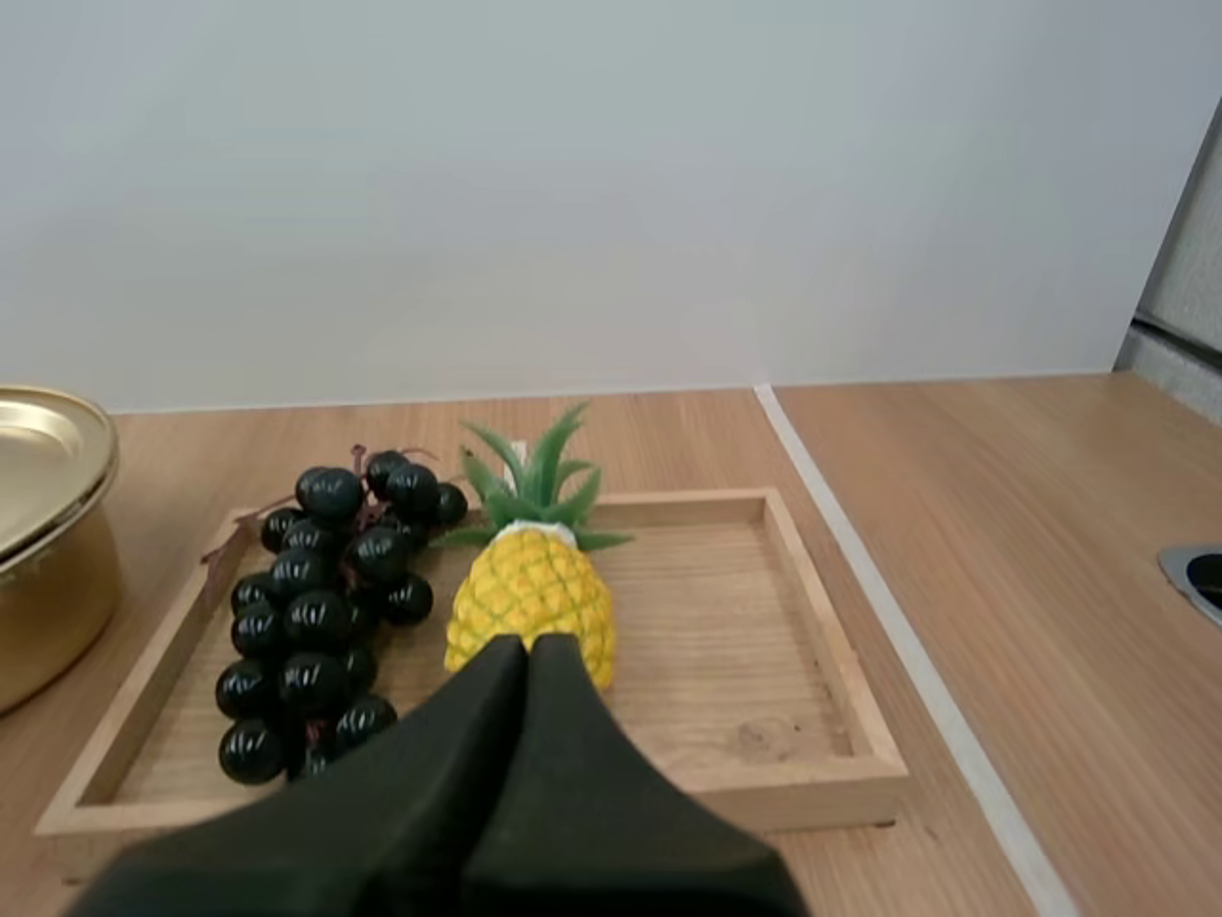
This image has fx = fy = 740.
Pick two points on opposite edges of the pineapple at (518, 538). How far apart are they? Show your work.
Physical size ≈ 6.2 cm
Edges: (452, 532), (604, 547)
Apparent size = √((604 − 452)² + (547 − 532)²) = 153 px
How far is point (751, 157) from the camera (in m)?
0.424
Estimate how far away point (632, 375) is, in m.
0.495
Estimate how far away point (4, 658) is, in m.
0.264
